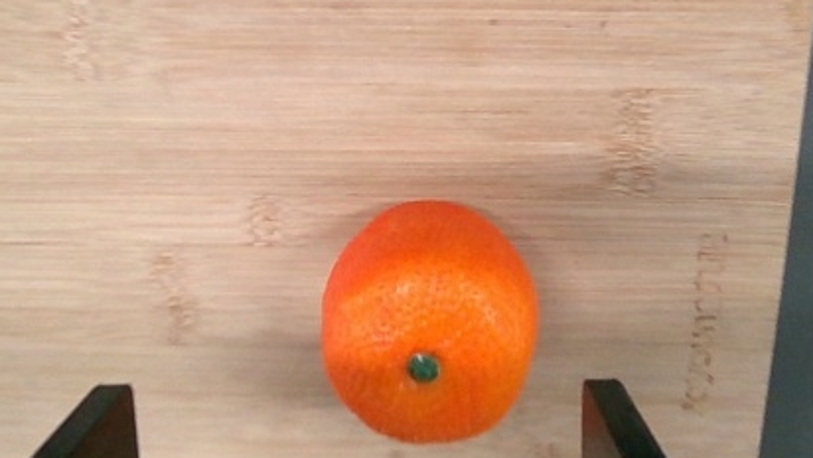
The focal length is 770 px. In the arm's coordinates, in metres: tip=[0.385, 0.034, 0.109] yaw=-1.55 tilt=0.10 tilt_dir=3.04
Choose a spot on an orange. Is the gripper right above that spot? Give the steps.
Orange: at (429, 306)
Where the gripper would land: (374, 342)
Gap right in the image ≈ 0.014 m
Gap up in the image ≈ 0.010 m
Image right, in the arm's axes = (cos(yaw), sin(yaw)) = (cos(-1.55), sin(-1.55)) = (0.021, -1.000)
Image up, in the arm's axes = (-sin(yaw), cos(yaw)) = (1.000, 0.021)
Move = gap right × image right + gap up × image up = 0.014 × (0.021, -1.000) + 0.010 × (1.000, 0.021) = (0.010, -0.014) m
New position = tip + move = (0.385, 0.034) + (0.010, -0.014) = (0.395, 0.020) m
Distance to move = √(0.010² + (-0.014)²) = 0.017 m
Lined up (within 0.02 m)? 0.017 < 0.02, so yes
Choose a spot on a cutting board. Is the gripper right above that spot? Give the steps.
Cutting board: at (103, 174)
Where the gripper would land: (374, 342)
Gap right in the image ≈ -0.095 m
Gap up in the image ≈ 0.035 m
Image right, in the arm's axes = (cos(yaw), sin(yaw)) = (cos(-1.55), sin(-1.55)) = (0.021, -1.000)
Image up, in the arm's axes = (-sin(yaw), cos(yaw)) = (1.000, 0.021)
Move = gap right × image right + gap up × image up = -0.095 × (0.021, -1.000) + 0.035 × (1.000, 0.021) = (0.033, 0.096) m
New position = tip + move = (0.385, 0.034) + (0.033, 0.096) = (0.418, 0.130) m
Distance to move = √(0.033² + 0.096²) = 0.102 m
Lined up (within 0.02 m)? 0.102 ≥ 0.02, so no
